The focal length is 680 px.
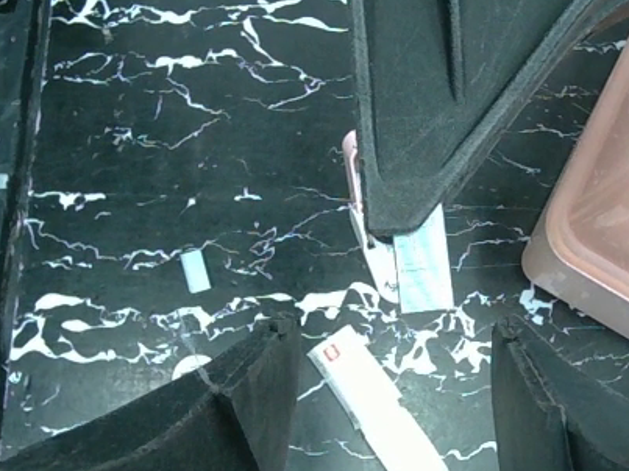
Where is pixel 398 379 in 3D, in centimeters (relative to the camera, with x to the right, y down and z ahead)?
(5.3, 9.0, 41.7)

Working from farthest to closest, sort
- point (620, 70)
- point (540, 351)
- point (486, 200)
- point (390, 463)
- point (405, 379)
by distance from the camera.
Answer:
point (486, 200) → point (405, 379) → point (390, 463) → point (620, 70) → point (540, 351)

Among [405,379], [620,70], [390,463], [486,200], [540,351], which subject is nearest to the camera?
[540,351]

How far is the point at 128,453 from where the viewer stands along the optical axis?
7.7 centimetres

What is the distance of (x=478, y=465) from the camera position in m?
0.403

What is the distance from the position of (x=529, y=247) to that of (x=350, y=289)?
11.6 cm

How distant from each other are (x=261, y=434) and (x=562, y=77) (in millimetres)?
427

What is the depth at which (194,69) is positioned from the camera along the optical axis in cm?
47.0

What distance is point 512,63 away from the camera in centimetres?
15.2

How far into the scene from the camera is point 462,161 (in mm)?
152

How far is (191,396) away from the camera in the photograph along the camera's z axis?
0.099m

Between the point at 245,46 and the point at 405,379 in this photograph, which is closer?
the point at 405,379

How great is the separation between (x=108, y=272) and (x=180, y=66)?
14.3 cm

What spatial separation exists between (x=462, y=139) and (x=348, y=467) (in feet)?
0.983

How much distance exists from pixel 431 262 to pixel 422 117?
0.111 feet

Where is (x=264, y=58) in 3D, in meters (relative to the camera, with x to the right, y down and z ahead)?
(-0.032, -0.120, 0.471)

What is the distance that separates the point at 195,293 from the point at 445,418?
0.564 ft

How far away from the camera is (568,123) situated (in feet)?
1.509

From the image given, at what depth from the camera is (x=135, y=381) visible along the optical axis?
41.9 cm

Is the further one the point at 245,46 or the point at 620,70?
the point at 245,46

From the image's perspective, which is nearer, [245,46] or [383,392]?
[383,392]

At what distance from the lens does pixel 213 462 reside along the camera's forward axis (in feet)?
0.290

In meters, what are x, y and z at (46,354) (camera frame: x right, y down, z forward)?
(-0.154, 0.070, 0.424)
